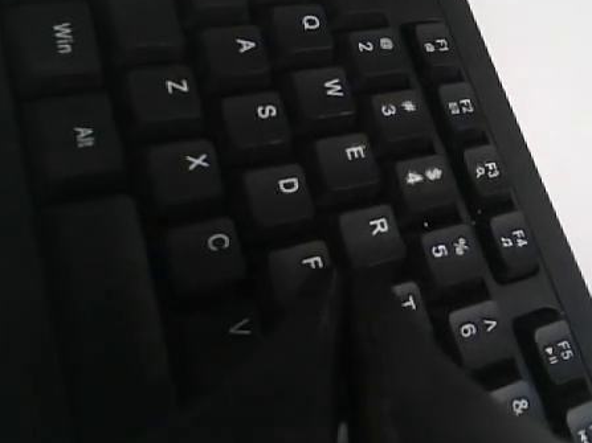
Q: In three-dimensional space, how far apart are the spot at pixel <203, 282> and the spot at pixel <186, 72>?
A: Approx. 5 cm
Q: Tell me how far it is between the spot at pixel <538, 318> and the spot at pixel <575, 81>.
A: Approx. 10 cm
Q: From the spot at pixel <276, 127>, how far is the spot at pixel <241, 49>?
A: Approx. 2 cm
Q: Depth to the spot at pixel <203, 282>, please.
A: Approx. 14 cm
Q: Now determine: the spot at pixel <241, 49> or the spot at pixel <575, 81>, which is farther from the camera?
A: The spot at pixel <575, 81>
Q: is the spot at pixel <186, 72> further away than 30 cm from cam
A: No
